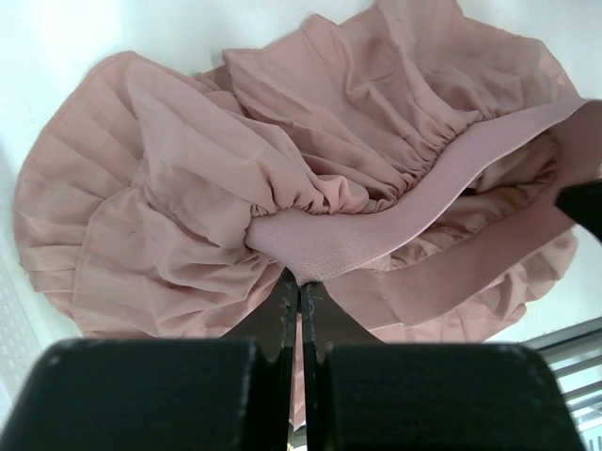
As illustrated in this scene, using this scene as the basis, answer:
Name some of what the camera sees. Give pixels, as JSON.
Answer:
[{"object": "elastic waistband", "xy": [422, 202]}]

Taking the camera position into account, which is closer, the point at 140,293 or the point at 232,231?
the point at 232,231

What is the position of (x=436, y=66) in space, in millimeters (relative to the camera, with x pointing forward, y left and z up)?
(280, -104, 124)

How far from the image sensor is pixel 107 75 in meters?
0.264

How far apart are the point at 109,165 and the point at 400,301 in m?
0.233

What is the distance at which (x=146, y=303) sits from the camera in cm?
24.6

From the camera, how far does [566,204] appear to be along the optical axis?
0.670ft

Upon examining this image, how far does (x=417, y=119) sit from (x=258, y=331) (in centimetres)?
20.7

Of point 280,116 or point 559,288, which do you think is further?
point 559,288

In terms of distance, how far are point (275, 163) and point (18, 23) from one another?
0.781 ft

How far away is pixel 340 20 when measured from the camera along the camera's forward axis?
11.70 inches

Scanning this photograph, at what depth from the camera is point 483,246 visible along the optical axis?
0.252m

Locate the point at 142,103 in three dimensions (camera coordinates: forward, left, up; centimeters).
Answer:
(21.8, 9.5, 7.3)

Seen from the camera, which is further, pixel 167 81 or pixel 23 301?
pixel 23 301

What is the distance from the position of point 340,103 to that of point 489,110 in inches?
4.15

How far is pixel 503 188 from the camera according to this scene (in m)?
0.247

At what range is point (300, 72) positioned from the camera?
10.83 inches

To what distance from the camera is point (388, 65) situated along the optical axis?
27.2 centimetres
